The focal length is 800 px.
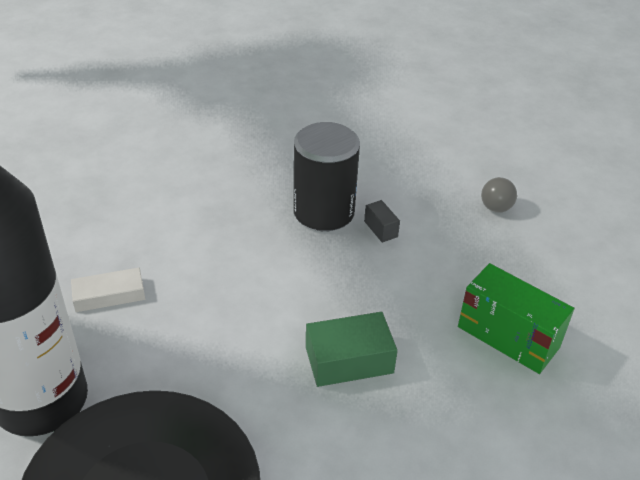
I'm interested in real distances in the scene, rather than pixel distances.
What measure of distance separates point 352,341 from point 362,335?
0.01m

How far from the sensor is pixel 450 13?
1349 millimetres

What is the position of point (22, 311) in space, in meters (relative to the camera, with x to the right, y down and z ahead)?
(-0.233, 0.056, 0.625)

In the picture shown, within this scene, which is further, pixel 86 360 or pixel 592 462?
pixel 86 360

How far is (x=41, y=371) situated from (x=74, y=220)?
0.992 feet

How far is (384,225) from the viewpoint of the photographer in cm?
91.0

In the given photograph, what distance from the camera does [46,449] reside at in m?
0.69

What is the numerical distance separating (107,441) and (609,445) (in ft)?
1.51

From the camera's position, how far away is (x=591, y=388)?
2.572 ft

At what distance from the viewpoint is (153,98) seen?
44.66 inches

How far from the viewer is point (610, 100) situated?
45.88 inches

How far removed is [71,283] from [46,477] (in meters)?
0.23

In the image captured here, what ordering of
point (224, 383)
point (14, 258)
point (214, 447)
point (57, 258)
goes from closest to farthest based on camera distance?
point (14, 258), point (214, 447), point (224, 383), point (57, 258)

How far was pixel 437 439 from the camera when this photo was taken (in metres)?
0.74

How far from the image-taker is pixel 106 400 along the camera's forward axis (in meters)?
0.73

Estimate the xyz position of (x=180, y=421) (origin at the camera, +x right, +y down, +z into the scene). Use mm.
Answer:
(-127, 166, 728)

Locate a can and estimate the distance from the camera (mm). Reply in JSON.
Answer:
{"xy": [325, 175], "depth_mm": 877}

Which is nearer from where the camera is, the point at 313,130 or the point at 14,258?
the point at 14,258
